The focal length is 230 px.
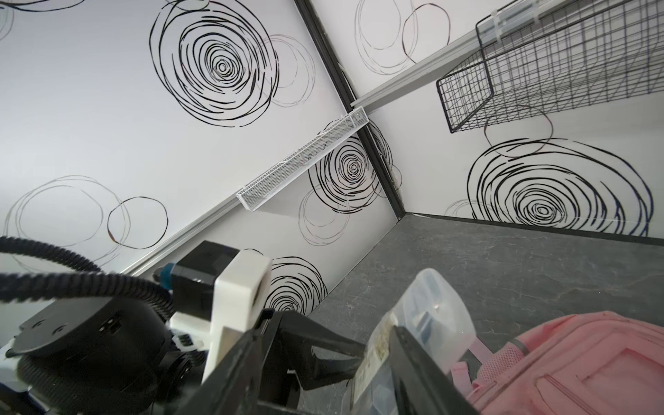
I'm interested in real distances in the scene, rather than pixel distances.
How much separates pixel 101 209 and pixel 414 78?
31.20 inches

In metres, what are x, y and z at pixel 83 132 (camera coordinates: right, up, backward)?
(-0.537, 0.152, -0.514)

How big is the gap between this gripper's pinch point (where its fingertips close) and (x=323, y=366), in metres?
0.122

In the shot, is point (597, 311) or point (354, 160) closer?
point (597, 311)

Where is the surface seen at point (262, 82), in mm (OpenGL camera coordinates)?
(-184, 342, -686)

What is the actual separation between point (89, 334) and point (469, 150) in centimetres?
73.4

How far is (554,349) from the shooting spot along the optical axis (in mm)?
290

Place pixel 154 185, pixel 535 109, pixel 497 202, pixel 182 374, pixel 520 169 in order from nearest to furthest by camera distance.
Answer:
pixel 182 374, pixel 535 109, pixel 520 169, pixel 154 185, pixel 497 202

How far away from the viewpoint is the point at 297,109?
0.740 m

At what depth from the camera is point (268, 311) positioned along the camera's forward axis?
0.202 meters

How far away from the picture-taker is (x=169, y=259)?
0.589m

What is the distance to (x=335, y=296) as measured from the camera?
0.703 meters

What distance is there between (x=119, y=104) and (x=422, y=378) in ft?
2.440

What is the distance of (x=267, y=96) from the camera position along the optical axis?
0.696 m

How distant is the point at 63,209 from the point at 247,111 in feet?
1.534

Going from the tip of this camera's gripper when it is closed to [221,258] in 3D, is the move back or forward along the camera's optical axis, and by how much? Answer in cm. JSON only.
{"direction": "forward", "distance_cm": 3.3}

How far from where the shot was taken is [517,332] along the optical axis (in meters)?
0.390

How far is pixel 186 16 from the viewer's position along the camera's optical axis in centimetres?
59.1

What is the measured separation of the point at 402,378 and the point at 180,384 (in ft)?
0.532

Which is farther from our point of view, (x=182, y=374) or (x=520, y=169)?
(x=520, y=169)

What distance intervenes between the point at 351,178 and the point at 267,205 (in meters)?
0.315

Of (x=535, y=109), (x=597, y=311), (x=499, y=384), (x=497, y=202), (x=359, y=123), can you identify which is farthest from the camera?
(x=359, y=123)

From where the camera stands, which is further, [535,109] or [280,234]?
[280,234]

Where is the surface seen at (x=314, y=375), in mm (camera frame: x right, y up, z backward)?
(-8, -128, -187)

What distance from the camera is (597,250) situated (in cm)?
42.7

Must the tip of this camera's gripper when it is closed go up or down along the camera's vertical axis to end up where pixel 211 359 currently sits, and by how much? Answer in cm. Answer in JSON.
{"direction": "down", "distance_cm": 2.9}

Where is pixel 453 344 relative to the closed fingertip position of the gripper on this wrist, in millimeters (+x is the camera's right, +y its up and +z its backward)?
(57, -6, -7)
